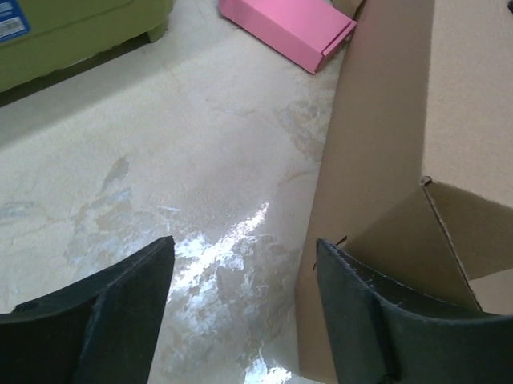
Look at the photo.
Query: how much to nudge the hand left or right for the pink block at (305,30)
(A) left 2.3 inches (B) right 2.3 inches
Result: B
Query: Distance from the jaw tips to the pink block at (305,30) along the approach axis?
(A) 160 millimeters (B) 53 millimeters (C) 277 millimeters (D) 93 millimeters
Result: C
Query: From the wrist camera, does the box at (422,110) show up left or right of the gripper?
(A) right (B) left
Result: A
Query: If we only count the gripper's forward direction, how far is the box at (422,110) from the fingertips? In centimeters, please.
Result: 1.1 centimeters
